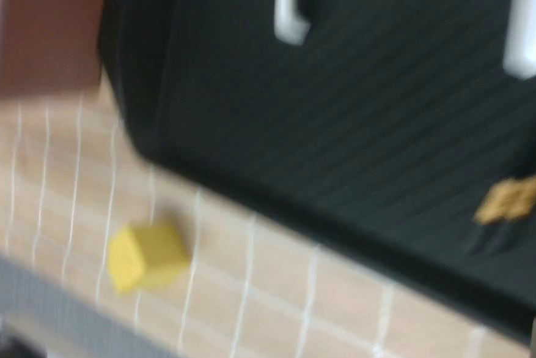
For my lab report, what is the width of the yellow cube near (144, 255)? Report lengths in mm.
52 millimeters
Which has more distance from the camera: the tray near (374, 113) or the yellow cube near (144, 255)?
The yellow cube
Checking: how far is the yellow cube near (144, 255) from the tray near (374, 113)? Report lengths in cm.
19.0 centimeters
